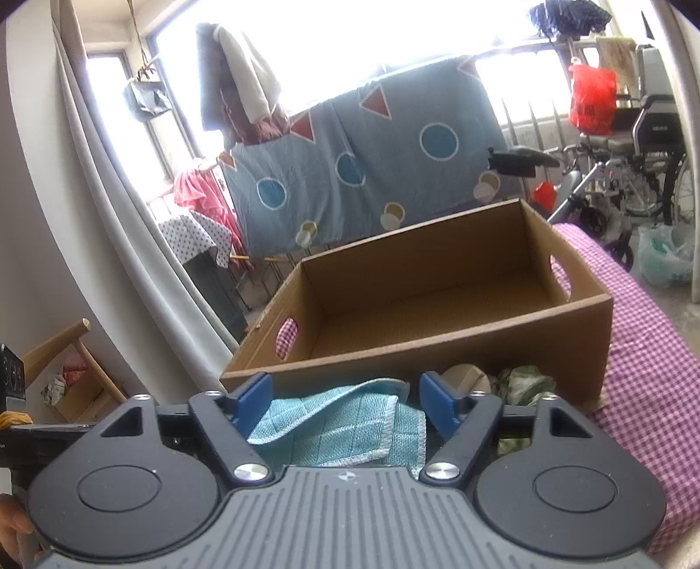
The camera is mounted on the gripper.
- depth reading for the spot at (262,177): 6.1 feet
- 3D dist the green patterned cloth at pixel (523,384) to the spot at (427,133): 5.3 feet
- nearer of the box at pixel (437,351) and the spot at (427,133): the box at pixel (437,351)
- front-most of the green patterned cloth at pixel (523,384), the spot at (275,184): the green patterned cloth at pixel (523,384)
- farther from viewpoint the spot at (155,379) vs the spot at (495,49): the spot at (495,49)
